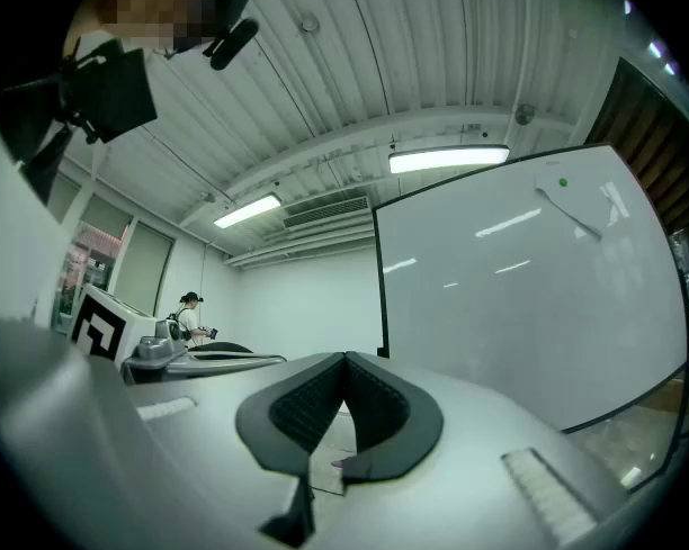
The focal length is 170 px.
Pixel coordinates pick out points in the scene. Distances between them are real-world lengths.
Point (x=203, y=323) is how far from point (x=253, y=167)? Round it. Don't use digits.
Three hundred twenty-seven centimetres.
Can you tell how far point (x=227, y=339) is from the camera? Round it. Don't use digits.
Three hundred thirty-eight centimetres.
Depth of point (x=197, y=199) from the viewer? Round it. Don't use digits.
Two hundred fourteen centimetres.
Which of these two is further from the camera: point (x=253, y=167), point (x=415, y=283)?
Point (x=253, y=167).
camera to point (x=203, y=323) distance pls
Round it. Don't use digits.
Two hundred ninety-four centimetres.
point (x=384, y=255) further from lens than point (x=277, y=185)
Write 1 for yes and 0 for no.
0
